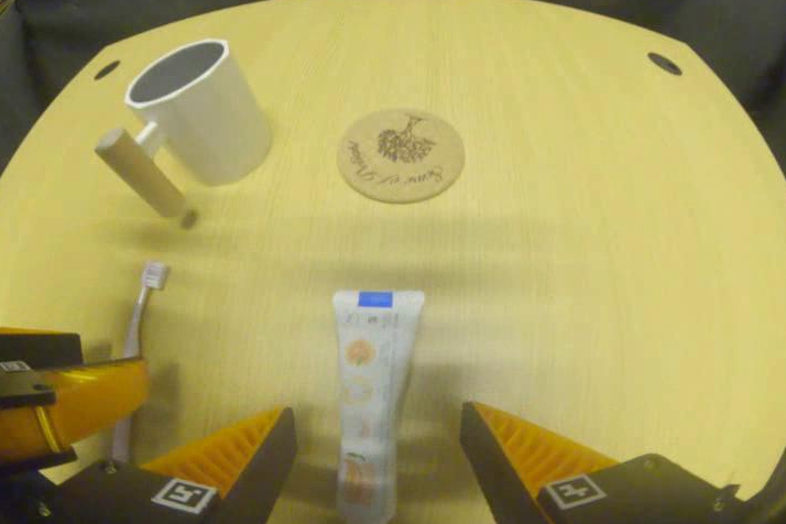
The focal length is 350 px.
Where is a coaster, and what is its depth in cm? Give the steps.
Pixel: (402, 148)
Opposite edges: (337, 156), (464, 156)
Size in the image = 464 - 337 = 127 px
Actual size ≈ 8.8 cm
Distance from the camera = focal length · actual size / size in the image = 350 · 8.8 / 127 = 24.3 cm
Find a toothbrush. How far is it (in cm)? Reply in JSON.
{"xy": [152, 277], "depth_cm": 20.0}
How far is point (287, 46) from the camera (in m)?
0.346
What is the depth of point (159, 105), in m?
0.142
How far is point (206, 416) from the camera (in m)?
0.168
